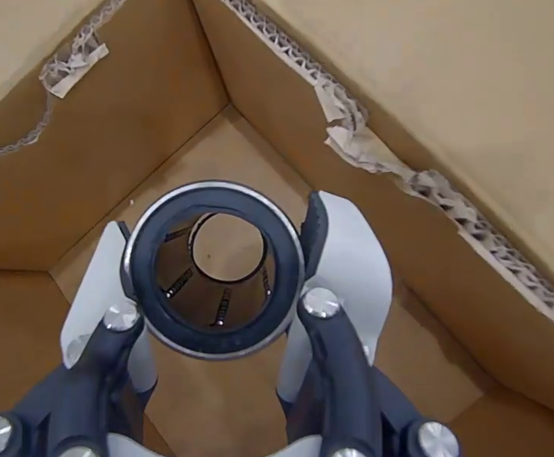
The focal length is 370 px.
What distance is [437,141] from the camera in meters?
0.129

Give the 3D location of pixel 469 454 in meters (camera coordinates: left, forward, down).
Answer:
(-0.112, 0.220, 0.133)

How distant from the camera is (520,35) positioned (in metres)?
0.122

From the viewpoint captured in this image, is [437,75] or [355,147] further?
[355,147]

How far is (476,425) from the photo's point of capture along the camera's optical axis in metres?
0.237

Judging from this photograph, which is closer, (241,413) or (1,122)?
(1,122)

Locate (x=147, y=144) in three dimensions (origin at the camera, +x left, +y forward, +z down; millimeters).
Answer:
(96, 256, -61)

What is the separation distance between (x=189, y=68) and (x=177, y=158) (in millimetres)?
90

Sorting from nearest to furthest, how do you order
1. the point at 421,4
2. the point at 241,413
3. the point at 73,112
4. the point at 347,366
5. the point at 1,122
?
the point at 347,366, the point at 421,4, the point at 1,122, the point at 73,112, the point at 241,413

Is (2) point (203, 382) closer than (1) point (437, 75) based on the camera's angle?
No

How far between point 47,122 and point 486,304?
0.228m

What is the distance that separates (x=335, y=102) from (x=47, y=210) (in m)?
0.200

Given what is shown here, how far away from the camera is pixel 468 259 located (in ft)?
0.488

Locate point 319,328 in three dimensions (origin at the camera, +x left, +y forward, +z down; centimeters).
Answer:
(-0.8, 7.9, 2.1)

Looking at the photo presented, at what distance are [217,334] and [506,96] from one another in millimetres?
118

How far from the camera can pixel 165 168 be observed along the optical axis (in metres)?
0.297

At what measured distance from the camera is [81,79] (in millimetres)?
167

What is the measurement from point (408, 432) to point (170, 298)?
0.211 feet

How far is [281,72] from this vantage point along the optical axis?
0.159 metres

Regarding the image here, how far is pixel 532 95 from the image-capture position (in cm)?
12.2

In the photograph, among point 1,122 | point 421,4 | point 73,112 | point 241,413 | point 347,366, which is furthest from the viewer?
point 241,413

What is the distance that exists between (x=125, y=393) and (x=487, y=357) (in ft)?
0.742

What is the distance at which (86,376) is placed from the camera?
0.233 feet
